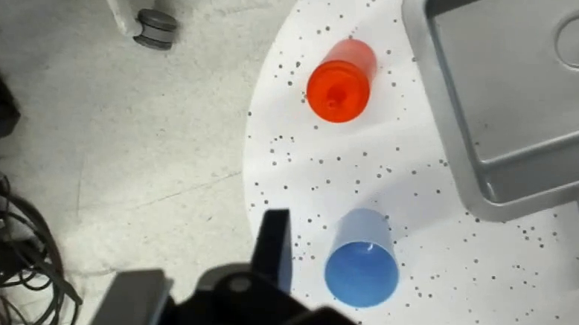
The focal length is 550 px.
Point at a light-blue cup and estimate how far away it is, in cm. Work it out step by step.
Location: (359, 266)
Edge pixels: (329, 257), (394, 257)
Span in pixels = 394 - 329 = 65 px
Actual span: about 4.0 cm
Distance = focal length * actual span / span in pixels = 550 * 4.0 / 65 = 33.8 cm
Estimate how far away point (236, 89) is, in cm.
96.0
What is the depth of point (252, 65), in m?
0.946
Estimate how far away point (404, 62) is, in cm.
36.9
